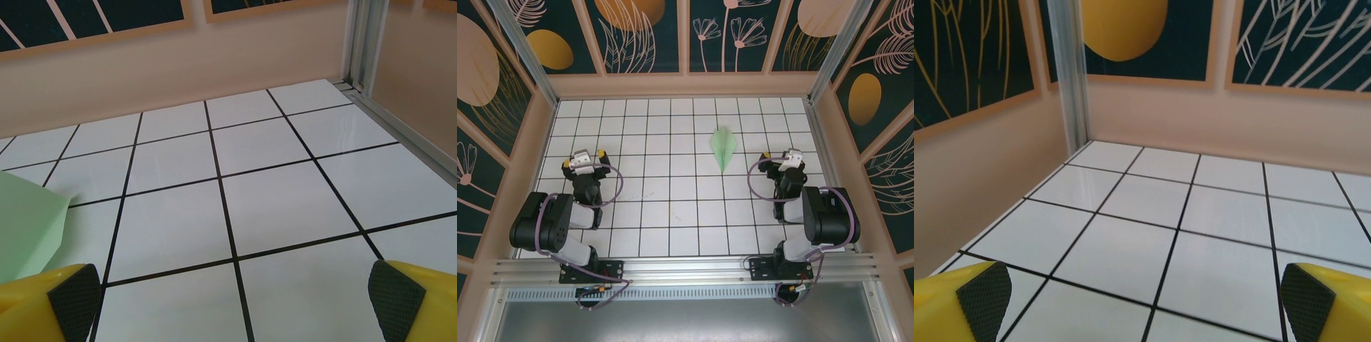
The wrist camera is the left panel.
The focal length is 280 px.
Question: Tool tip moves 60 millimetres along its heading. Still short of the plane seen at (28, 225) afterwards? Yes or no?
Answer: yes

Question: Say whether the arm needs to shift left or right to align with the plane seen at (28, 225).
Answer: left

